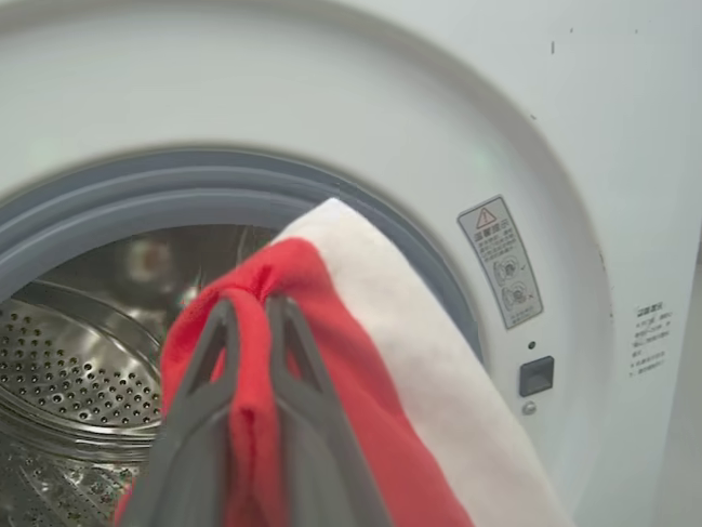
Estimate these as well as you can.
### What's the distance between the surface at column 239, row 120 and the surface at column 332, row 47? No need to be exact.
5cm

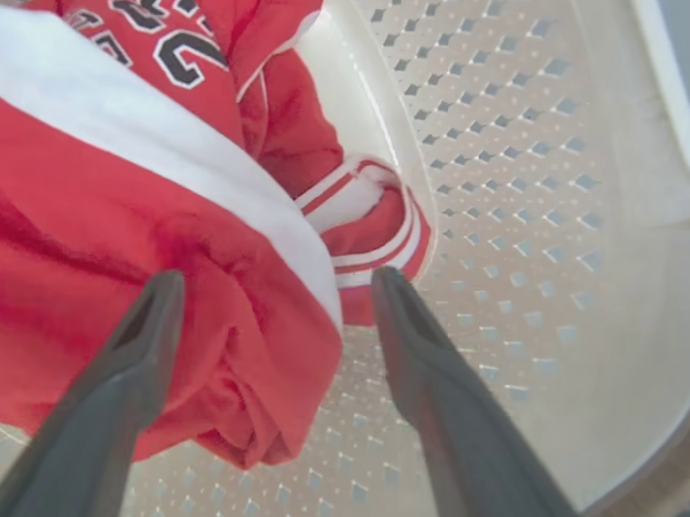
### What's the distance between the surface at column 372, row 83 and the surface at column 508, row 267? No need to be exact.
11cm

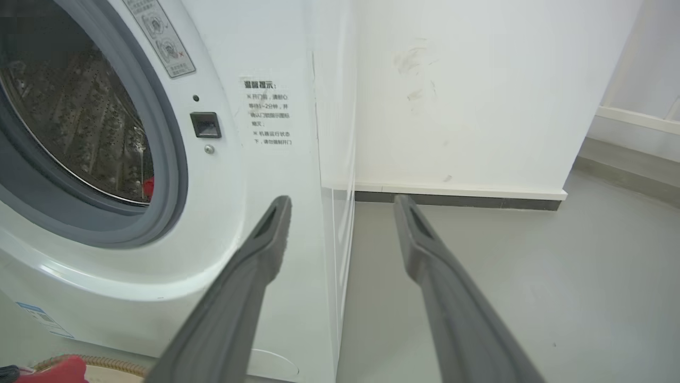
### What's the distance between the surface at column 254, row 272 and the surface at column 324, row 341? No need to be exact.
34cm

